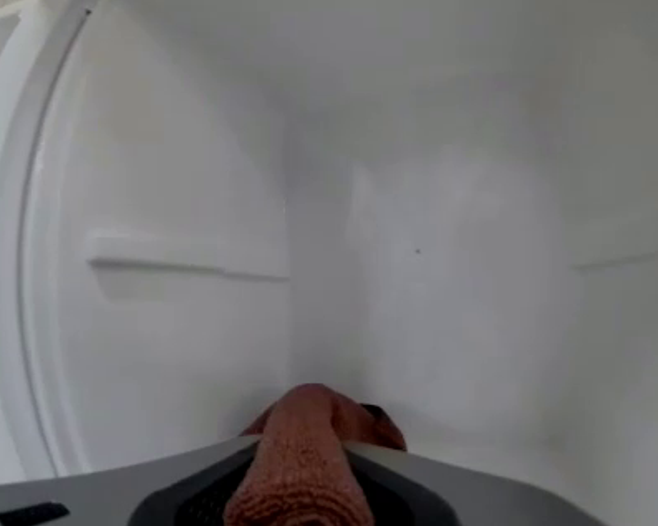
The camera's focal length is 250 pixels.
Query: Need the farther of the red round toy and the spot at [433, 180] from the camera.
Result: Not in the image
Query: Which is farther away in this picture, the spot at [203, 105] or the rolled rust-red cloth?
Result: The spot at [203, 105]
